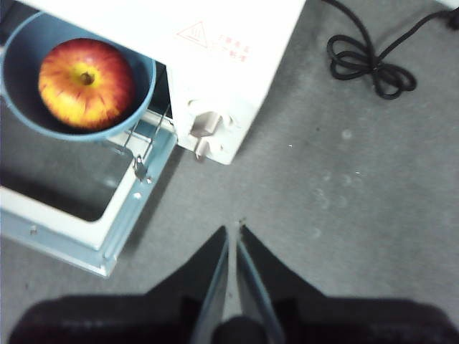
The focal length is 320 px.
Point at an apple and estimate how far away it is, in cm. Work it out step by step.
Pixel: (87, 89)
Edge pixels: (80, 128), (93, 39)
Size in the image = √((93 - 80)² + (128 - 39)²) = 90 px
Real size ≈ 7.4 cm
Depth = focal length · real size / size in the image = 320 · 7.4 / 90 = 26.3 cm
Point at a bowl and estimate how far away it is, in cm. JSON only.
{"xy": [41, 31], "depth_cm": 27.3}
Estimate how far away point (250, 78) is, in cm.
20.6
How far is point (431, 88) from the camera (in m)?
0.474
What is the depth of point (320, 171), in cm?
42.0
